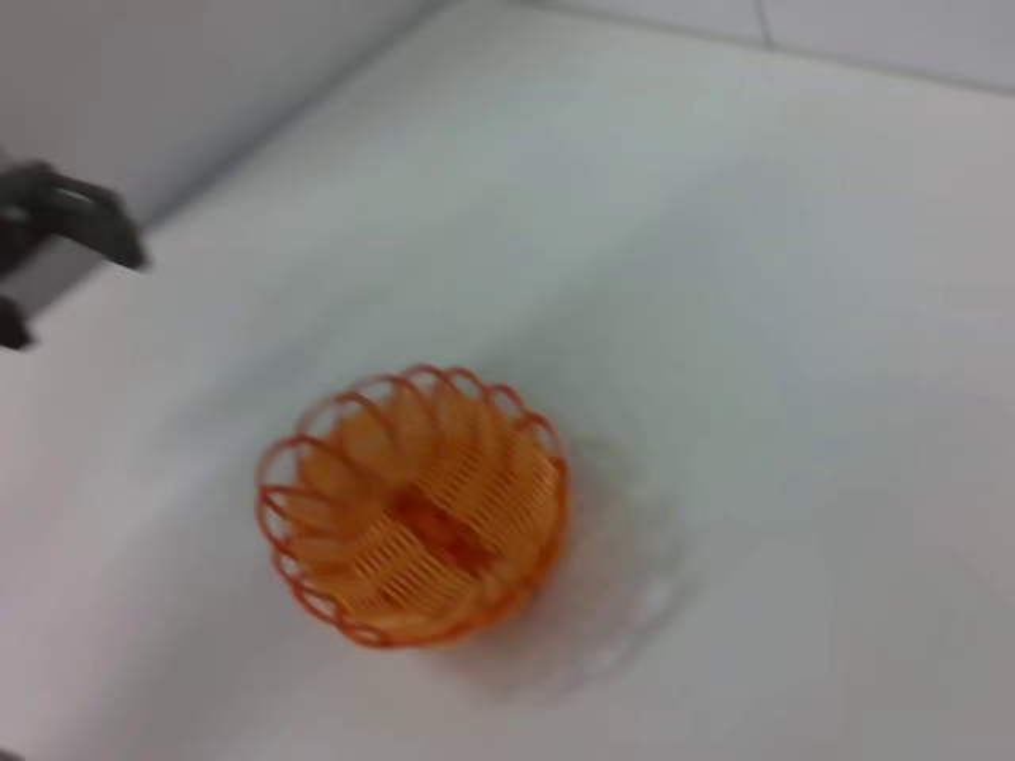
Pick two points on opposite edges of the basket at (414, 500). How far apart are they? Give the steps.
Real span ≈ 15.5 cm
Opposite edges: (278, 569), (559, 444)
Span in pixels = √((559 - 278)² + (569 - 444)²) = 308 px
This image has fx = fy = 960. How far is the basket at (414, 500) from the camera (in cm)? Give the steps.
Depth = focal length · real span / span in pixels = 960 · 15.5 / 308 = 48.3 cm
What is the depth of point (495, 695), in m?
0.385
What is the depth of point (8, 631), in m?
0.542
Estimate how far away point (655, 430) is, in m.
0.442
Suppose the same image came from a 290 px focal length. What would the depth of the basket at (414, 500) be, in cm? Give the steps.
Depth = focal length · real span / span in pixels = 290 · 15.5 / 308 = 14.6 cm
